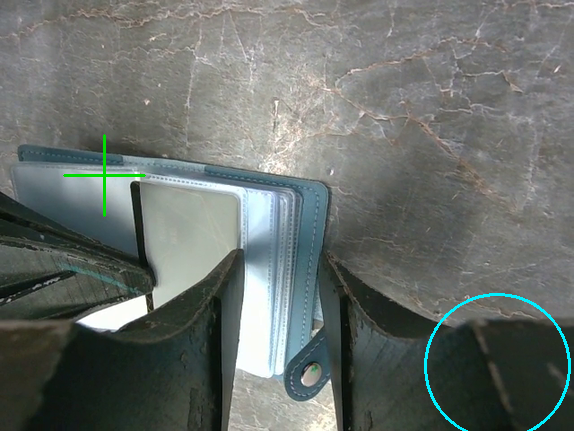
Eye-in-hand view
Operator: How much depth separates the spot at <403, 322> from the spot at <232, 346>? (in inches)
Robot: Taking the spot at <403, 322> as the reference, the spot at <232, 346> is farther away by 1.6 inches.
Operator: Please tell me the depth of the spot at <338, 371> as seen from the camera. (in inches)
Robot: The camera depth at the spot at <338, 371> is 3.8 inches.
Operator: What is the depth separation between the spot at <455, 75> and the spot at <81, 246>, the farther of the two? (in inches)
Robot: With the spot at <455, 75> set to zero depth, the spot at <81, 246> sits at 1.5 inches.
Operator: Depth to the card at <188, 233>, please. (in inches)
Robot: The z-distance from the camera to the card at <188, 233> is 6.3 inches.
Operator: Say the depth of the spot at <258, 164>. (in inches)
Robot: The spot at <258, 164> lies at roughly 6.0 inches from the camera.
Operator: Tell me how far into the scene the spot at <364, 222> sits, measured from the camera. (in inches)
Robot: Looking through the camera, the spot at <364, 222> is about 5.7 inches away.
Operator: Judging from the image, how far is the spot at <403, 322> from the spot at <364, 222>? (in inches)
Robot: Between the spot at <403, 322> and the spot at <364, 222>, the distance is 2.8 inches.
